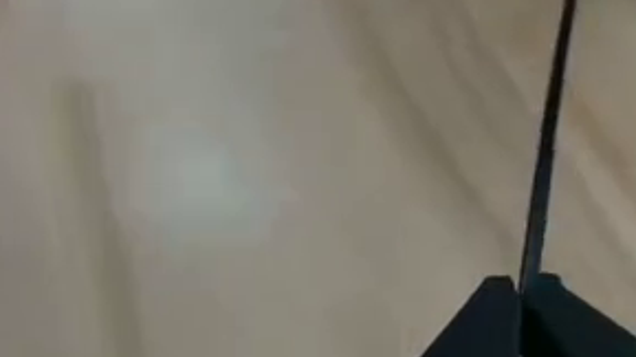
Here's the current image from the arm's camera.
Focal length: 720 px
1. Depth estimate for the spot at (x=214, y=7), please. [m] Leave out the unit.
0.242
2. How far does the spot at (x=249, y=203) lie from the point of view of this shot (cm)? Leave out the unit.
19.8
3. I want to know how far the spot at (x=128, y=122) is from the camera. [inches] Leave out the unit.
8.7
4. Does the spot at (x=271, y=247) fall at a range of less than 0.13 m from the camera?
no
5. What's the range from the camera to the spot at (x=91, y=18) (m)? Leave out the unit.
0.249
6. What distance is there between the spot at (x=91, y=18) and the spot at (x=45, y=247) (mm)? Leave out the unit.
83
